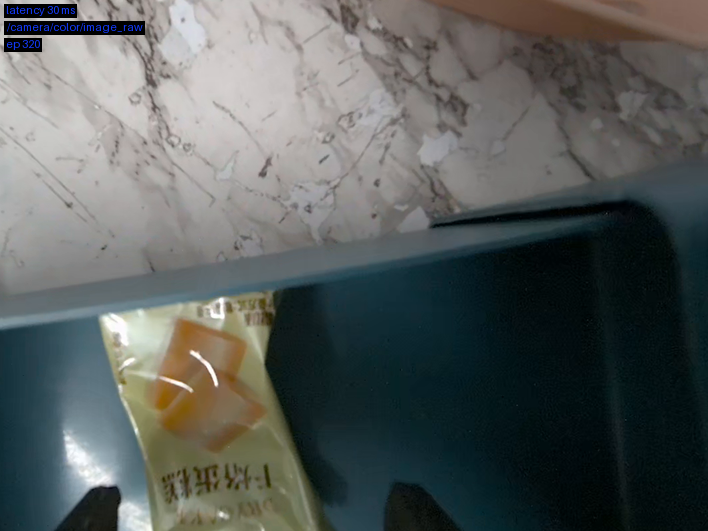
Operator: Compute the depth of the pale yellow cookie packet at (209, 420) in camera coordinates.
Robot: 0.101 m
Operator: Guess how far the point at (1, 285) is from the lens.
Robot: 0.105 m
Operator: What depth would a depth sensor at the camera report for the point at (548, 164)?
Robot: 0.161 m
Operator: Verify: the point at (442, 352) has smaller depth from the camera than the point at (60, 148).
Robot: no
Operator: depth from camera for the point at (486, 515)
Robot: 0.152 m
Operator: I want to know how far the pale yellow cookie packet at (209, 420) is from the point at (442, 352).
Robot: 0.074 m
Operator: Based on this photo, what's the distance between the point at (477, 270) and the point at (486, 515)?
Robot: 0.070 m
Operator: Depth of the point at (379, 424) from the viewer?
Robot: 0.140 m
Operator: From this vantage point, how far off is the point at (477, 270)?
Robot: 0.148 m
